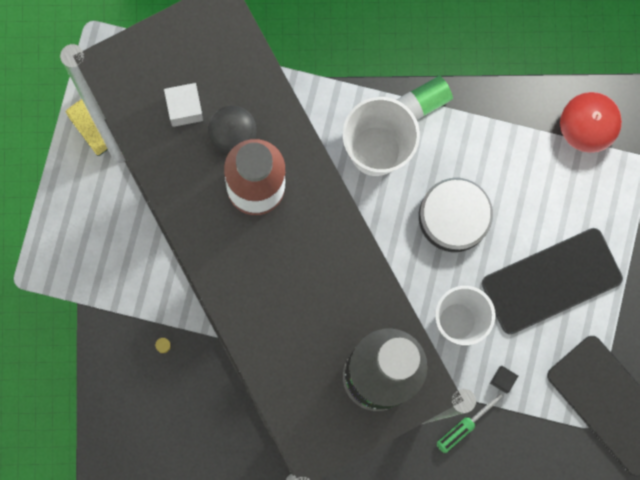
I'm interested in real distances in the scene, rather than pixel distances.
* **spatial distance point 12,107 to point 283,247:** 1.21 m
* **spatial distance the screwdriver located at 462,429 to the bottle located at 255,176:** 0.61 m
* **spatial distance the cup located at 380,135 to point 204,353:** 0.33 m
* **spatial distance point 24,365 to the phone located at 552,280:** 0.96 m
